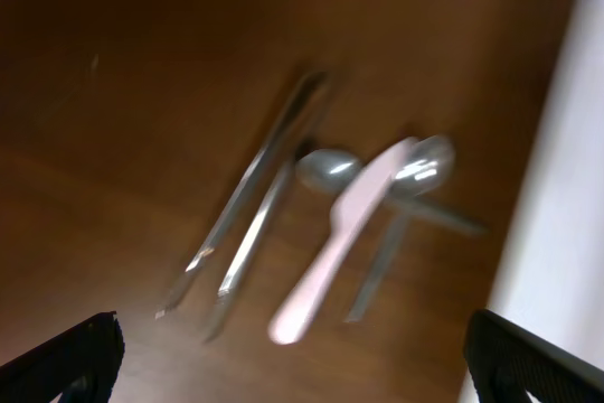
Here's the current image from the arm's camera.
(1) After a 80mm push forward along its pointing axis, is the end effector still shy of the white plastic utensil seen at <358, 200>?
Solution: yes
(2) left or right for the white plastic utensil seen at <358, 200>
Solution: right
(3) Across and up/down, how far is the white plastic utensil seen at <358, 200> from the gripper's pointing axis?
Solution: 45mm to the right; 43mm down
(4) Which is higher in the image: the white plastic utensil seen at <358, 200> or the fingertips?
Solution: the white plastic utensil seen at <358, 200>
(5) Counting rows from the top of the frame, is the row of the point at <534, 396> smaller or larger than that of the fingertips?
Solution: larger
